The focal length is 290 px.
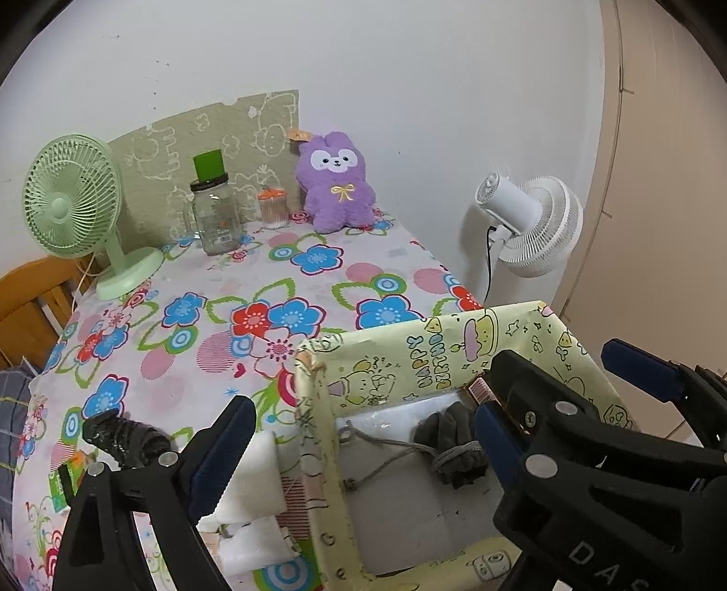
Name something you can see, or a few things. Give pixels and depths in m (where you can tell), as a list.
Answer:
- purple plush rabbit [337,187]: 0.507 m
- glass jar [215,216]

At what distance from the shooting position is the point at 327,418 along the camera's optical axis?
0.576ft

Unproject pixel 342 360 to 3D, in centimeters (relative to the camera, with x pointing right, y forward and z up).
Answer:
(-1.3, 18.3, -4.1)

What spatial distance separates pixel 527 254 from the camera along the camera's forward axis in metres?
0.619

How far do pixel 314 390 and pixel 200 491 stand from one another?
10.1cm

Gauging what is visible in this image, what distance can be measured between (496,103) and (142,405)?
3.145 ft

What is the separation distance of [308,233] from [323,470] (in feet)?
1.547

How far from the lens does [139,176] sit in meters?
0.450

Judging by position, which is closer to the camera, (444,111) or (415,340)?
(415,340)

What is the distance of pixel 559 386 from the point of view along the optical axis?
0.074 m

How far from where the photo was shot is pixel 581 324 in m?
1.001

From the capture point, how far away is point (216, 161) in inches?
16.02

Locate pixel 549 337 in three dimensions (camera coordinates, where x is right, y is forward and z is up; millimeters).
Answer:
(146, 192, -30)

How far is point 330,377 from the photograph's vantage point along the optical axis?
18.9 centimetres

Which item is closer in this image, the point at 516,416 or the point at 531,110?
the point at 516,416

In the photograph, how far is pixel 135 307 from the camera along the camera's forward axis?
371 millimetres

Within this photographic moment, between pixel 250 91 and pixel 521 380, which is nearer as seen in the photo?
pixel 521 380

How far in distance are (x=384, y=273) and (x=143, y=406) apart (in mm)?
360
